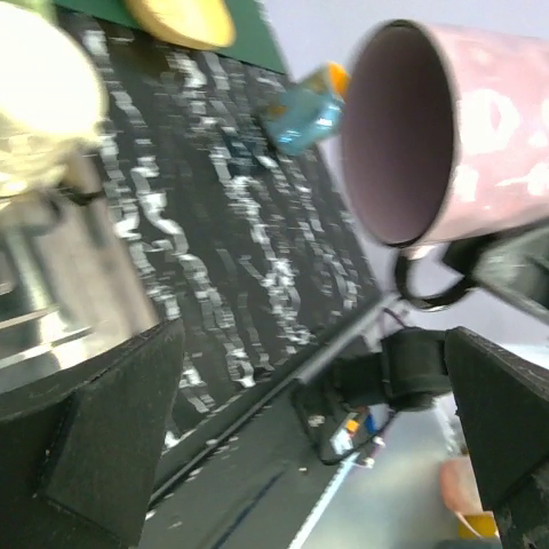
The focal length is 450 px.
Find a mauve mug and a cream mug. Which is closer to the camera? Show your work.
Mauve mug: at (476, 132), depth ≈ 14.9 cm
Cream mug: at (31, 97), depth ≈ 24.4 cm
Depths: 14.9 < 24.4
Closer to the camera: mauve mug
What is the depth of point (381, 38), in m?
0.190
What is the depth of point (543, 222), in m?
0.216
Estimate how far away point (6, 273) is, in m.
0.287
